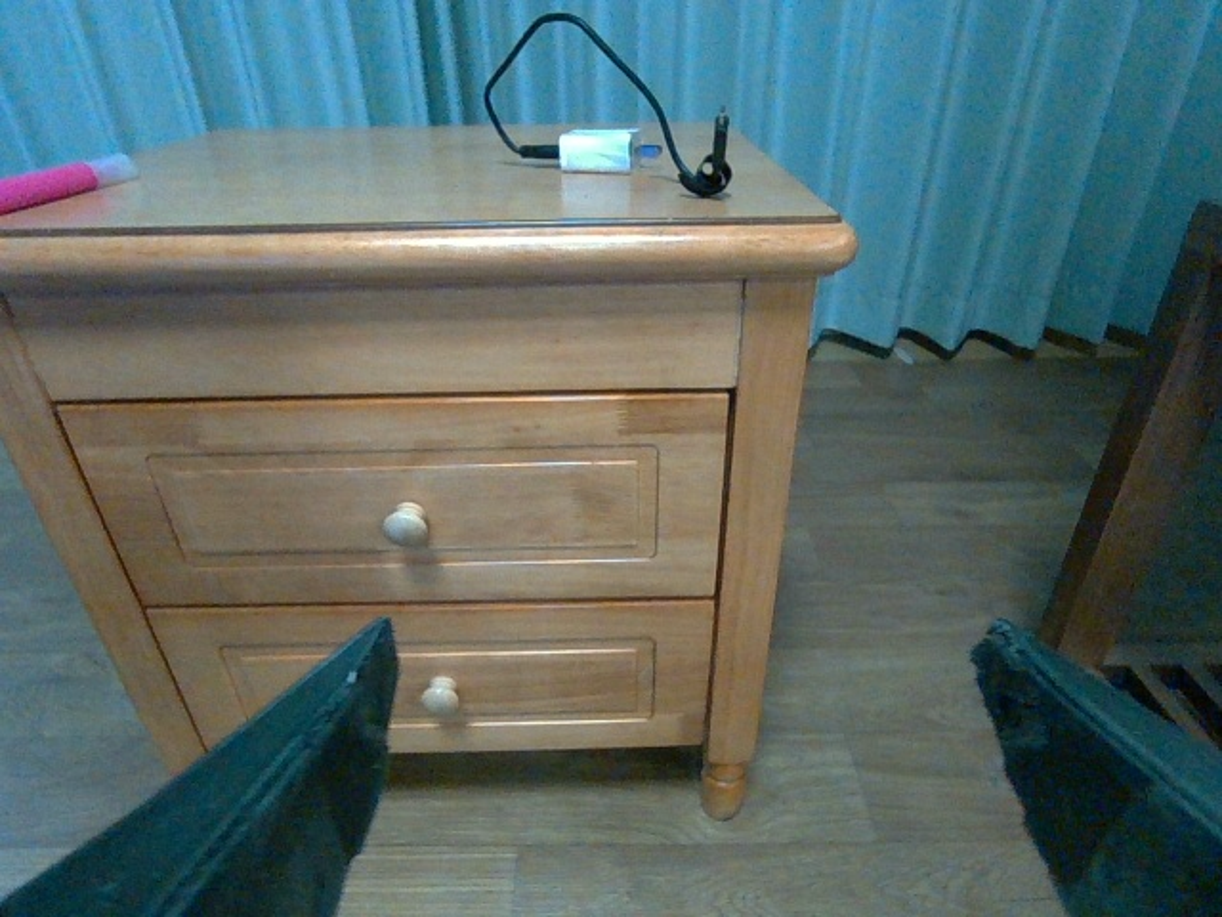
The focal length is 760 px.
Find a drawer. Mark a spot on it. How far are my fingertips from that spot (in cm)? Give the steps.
Where the fingertips would meet: at (671, 638), depth ≈ 10.0 cm
Drawer: at (583, 495), depth ≈ 46.7 cm
Ahead = object depth − fingertip depth = 46.7 − 10.0 = 36.7 cm
Right of the fingertips ≈ -2.5 cm
Down from the fingertips ≈ -0.5 cm
Straight-line distance = √(ahead² + right² + down²) = √(36.7² + (-2.5)² + (-0.5)²) = 36.8 cm
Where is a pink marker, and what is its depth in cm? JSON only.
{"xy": [44, 186], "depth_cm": 42.6}
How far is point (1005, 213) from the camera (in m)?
1.347
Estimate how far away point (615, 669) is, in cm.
54.9
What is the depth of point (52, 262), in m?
0.370
